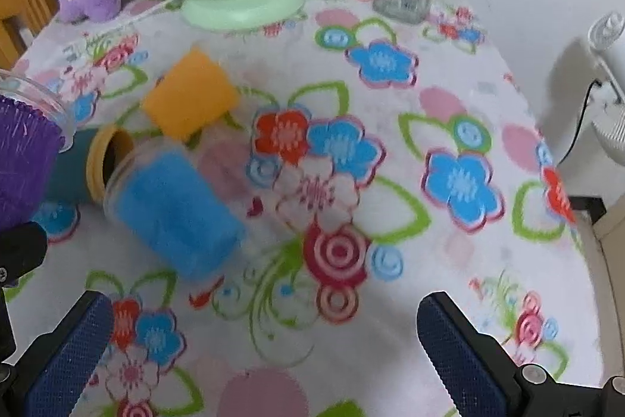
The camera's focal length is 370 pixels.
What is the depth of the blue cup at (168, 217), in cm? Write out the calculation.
True span: about 5.9 cm
Opposite edges: (146, 245), (202, 177)
Span in pixels = sqrt((202 - 146)^2 + (245 - 177)^2) = 88 px
Depth = focal length * true span / span in pixels = 370 * 5.9 / 88 = 24.8 cm
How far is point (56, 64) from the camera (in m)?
0.45
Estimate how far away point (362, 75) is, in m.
0.38
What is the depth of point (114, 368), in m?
0.23
